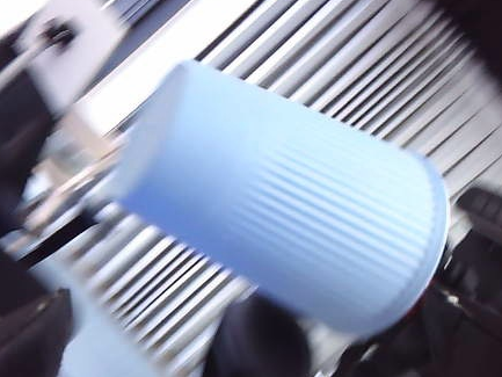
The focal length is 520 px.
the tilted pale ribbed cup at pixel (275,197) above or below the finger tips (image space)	above
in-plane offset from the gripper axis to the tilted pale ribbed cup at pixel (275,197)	0.9 cm to the right, 0.7 cm up
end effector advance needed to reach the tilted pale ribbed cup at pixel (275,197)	5.6 cm
